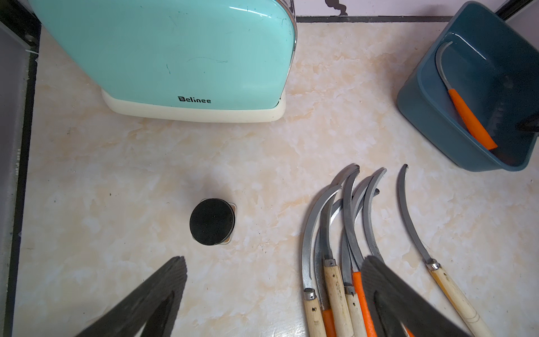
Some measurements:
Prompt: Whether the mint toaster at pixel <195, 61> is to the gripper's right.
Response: no

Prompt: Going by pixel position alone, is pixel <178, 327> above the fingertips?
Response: no

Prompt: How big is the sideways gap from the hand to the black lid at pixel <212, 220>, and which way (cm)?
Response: left by 5.8 centimeters

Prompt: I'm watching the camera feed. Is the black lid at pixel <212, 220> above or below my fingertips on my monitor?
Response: above

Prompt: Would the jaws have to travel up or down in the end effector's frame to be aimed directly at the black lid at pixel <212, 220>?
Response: down

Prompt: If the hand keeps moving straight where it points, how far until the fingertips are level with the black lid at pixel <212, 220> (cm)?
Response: 7.7 centimeters

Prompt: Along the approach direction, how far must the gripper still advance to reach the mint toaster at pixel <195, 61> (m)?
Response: 0.161 meters

